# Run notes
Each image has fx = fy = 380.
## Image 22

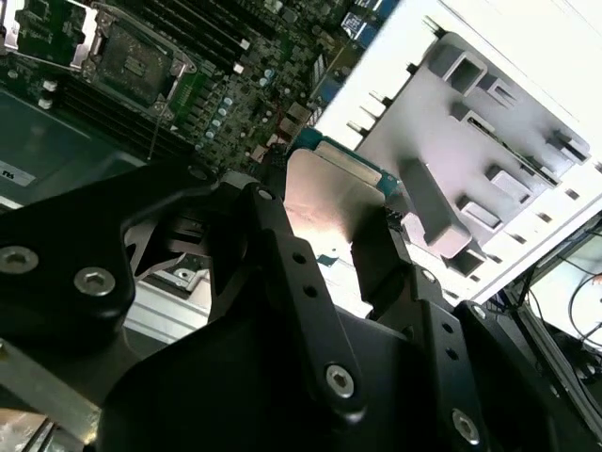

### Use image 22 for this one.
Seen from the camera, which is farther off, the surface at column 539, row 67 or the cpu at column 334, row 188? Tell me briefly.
Probably the surface at column 539, row 67.

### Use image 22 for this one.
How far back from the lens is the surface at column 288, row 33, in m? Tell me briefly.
Roughly 0.342 m from the viewpoint.

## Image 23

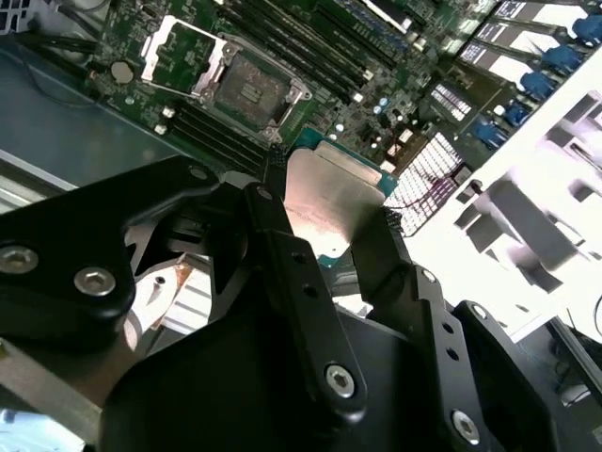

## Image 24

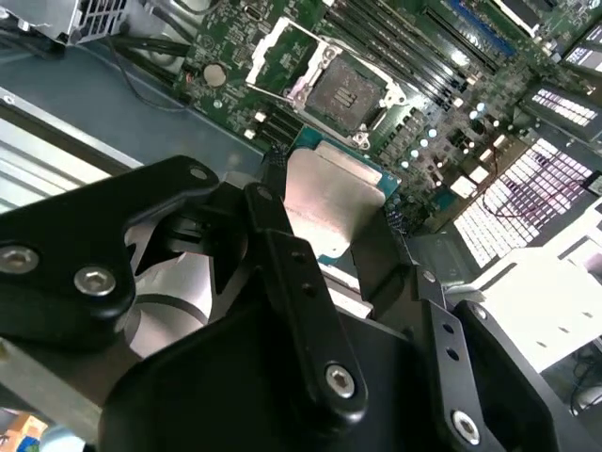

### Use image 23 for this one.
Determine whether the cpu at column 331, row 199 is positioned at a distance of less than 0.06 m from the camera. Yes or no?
No

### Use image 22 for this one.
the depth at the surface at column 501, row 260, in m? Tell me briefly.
I'd say 0.507 m.

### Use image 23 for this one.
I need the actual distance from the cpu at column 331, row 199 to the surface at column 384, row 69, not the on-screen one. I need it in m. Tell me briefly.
They're about 0.255 m apart.

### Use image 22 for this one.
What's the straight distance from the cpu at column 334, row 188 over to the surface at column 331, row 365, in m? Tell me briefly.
roughly 0.089 m

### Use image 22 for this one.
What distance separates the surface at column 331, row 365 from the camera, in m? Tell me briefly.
The surface at column 331, row 365 sits about 0.064 m away.

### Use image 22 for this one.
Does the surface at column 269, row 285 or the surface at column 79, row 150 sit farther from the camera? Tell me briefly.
The surface at column 79, row 150, by depth.

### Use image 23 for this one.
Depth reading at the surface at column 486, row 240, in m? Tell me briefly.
0.440 m.

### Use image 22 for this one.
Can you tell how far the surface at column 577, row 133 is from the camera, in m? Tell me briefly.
The depth is 0.406 m.

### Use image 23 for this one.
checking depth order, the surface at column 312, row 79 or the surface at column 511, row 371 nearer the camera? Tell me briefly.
The surface at column 511, row 371, it seems.

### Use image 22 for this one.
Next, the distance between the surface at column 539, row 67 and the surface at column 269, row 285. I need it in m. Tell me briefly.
~0.418 m

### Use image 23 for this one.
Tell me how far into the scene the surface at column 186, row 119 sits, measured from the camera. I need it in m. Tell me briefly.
Estimated at 0.379 m.

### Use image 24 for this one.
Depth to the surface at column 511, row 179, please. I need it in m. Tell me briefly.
Close to 0.342 m.

